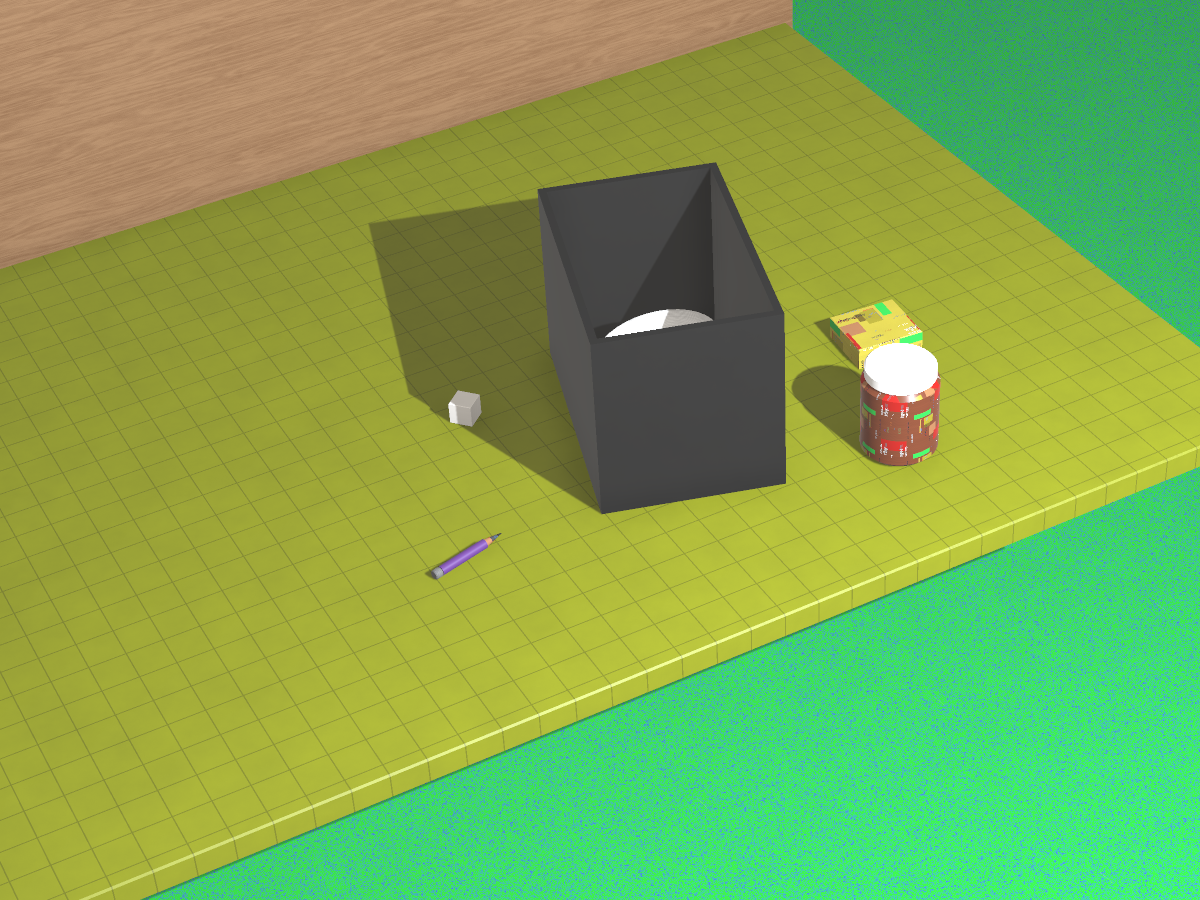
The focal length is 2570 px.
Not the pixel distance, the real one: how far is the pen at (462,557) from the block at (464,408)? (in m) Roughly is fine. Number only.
0.2

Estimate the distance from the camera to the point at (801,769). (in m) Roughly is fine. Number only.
3.5

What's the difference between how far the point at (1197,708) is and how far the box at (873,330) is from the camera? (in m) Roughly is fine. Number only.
0.6

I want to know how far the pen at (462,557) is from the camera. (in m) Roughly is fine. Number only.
2.6

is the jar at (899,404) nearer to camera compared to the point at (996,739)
Yes

